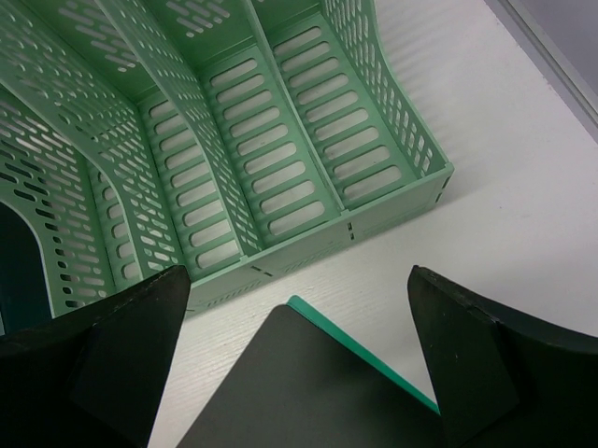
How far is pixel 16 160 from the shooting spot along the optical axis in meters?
0.32

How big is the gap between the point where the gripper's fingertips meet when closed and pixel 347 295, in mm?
199

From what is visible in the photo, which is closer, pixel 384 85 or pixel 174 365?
pixel 384 85

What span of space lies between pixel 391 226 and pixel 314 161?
0.09 metres

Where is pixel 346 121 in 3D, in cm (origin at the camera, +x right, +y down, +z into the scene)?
(5.2, -10.3, 37.8)

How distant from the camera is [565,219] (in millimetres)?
318

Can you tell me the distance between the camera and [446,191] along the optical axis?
344 mm

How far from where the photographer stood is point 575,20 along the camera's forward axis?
0.36 metres

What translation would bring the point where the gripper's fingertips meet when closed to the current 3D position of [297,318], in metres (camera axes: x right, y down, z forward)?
(0.002, 0.068, 0.190)

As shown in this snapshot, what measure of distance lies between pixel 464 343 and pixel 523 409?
26 mm

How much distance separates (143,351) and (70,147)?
0.38 metres

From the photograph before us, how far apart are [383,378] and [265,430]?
0.11m

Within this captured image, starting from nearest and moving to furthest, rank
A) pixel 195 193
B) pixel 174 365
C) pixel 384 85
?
pixel 384 85, pixel 174 365, pixel 195 193

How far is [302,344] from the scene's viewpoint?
1.088ft

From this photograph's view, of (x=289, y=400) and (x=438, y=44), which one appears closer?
(x=289, y=400)

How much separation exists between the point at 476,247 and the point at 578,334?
0.886 feet

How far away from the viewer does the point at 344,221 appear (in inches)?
10.69

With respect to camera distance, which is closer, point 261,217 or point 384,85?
point 384,85

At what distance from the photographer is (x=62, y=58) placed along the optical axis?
312 millimetres

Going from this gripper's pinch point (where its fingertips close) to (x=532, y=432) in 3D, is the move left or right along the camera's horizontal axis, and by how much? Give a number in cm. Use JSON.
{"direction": "right", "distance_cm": 4.6}

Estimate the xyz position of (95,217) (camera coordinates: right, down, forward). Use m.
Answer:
(-0.217, -0.006, 0.396)

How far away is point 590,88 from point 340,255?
11.63 inches

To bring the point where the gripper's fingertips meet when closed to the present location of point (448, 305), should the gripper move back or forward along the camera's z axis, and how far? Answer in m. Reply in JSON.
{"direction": "back", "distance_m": 0.043}

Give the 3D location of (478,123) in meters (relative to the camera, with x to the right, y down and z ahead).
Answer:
(0.178, -0.096, 0.356)

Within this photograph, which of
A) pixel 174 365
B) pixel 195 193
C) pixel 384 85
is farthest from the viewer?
pixel 195 193

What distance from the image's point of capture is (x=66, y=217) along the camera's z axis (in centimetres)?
35.4

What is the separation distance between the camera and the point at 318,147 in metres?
0.37
